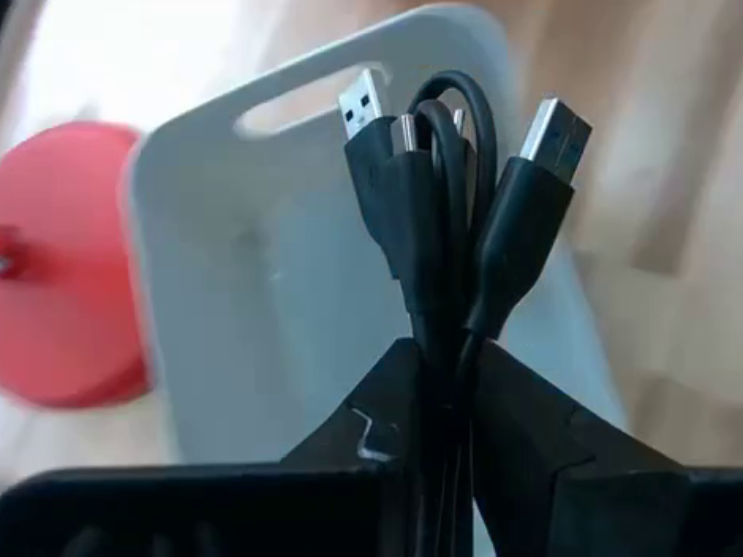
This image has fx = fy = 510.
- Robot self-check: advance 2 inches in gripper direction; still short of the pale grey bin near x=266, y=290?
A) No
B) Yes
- B)
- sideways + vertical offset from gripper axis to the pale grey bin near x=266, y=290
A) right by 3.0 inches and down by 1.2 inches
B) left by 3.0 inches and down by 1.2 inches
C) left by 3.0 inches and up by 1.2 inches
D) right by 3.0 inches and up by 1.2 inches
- B)
